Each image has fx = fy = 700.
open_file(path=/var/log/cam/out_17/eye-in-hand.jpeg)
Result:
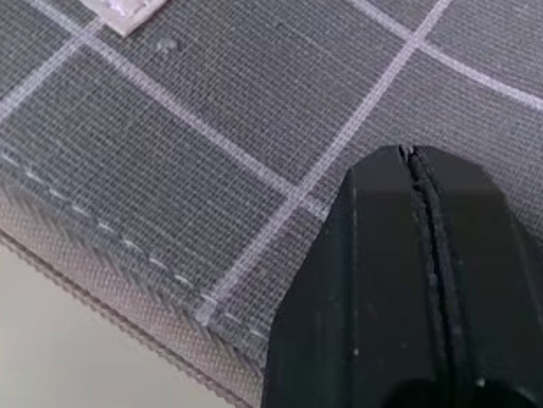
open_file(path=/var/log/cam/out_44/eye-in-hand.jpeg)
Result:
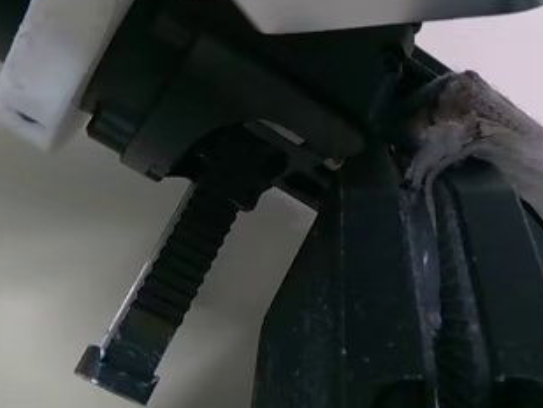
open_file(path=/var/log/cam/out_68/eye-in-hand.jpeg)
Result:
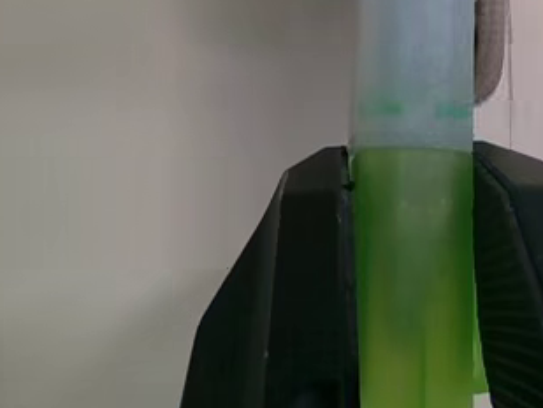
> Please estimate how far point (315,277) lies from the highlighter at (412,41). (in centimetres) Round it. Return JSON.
{"estimate_cm": 4}
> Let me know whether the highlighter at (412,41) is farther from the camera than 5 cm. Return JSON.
{"estimate": true}
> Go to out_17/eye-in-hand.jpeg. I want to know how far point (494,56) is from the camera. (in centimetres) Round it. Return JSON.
{"estimate_cm": 11}
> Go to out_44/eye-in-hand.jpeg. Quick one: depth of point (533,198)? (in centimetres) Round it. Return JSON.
{"estimate_cm": 9}
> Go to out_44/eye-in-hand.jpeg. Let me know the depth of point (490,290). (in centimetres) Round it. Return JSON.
{"estimate_cm": 6}
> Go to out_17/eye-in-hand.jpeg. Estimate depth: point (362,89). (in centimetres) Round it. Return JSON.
{"estimate_cm": 10}
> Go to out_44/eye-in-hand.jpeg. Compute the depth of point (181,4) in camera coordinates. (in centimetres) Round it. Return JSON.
{"estimate_cm": 9}
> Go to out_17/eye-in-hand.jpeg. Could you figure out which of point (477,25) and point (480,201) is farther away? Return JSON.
{"estimate": "point (477,25)"}
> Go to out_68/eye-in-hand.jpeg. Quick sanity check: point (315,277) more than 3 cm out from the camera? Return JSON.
{"estimate": true}
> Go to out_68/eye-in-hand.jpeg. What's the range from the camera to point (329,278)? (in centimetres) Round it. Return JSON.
{"estimate_cm": 7}
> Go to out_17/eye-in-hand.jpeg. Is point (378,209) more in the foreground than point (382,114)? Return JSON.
{"estimate": true}
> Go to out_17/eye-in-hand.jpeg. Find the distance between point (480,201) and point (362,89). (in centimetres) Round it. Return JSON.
{"estimate_cm": 3}
